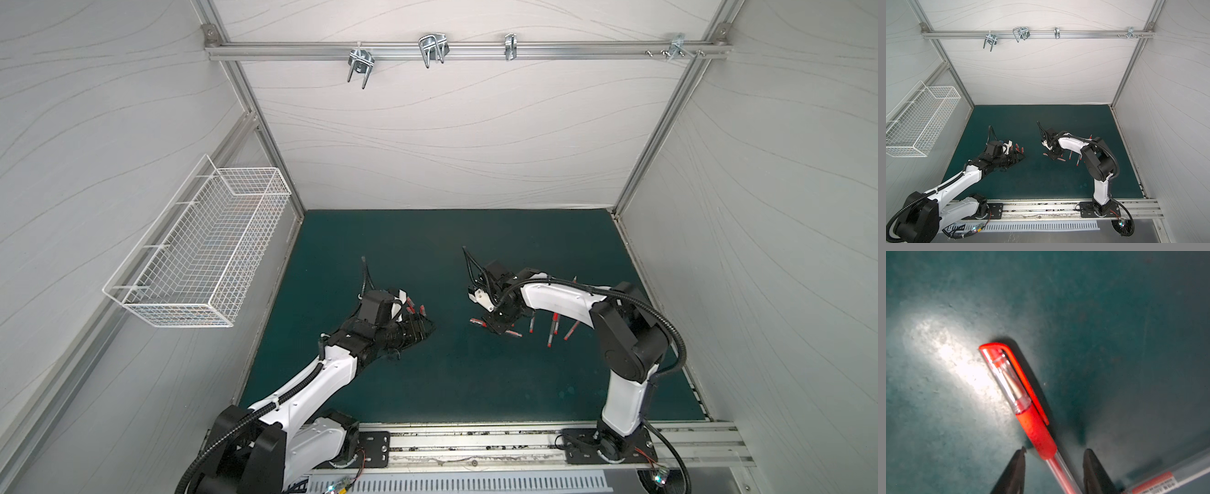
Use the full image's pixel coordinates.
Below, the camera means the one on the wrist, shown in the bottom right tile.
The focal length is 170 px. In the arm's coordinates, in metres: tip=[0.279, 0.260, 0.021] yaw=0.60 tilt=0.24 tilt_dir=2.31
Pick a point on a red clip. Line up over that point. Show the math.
Red clip: pixel (1026, 384)
Spot straight below the gripper: (1051, 459)
Offset right in the image ≈ -0.014 m
Offset up in the image ≈ 0.040 m
Image right, in the arm's axes = (cos(yaw), sin(yaw)) = (cos(0.60), sin(0.60)) = (0.825, 0.565)
Image up, in the arm's axes = (-sin(yaw), cos(yaw)) = (-0.565, 0.825)
Move = offset right * image right + offset up * image up = -0.014 * (0.825, 0.565) + 0.040 * (-0.565, 0.825) = (-0.034, 0.025) m
Target = tip + move = (0.279, 0.260) + (-0.034, 0.025) = (0.245, 0.285) m
Length of the move = sqrt((-0.034)^2 + 0.025^2) = 0.042 m
Already lined up (within 0.02 m)? 0.042 >= 0.02, so no
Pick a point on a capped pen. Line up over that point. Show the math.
Capped pen: pixel (1034, 428)
Spot straight below the gripper: (1051, 459)
Offset right in the image ≈ -0.009 m
Offset up in the image ≈ 0.018 m
Image right, in the arm's axes = (cos(yaw), sin(yaw)) = (cos(0.60), sin(0.60)) = (0.825, 0.565)
Image up, in the arm's axes = (-sin(yaw), cos(yaw)) = (-0.565, 0.825)
Move = offset right * image right + offset up * image up = -0.009 * (0.825, 0.565) + 0.018 * (-0.565, 0.825) = (-0.018, 0.010) m
Target = tip + move = (0.279, 0.260) + (-0.018, 0.010) = (0.261, 0.270) m
Length of the move = sqrt((-0.018)^2 + 0.010^2) = 0.021 m
Already lined up (within 0.02 m)? 0.021 >= 0.02, so no
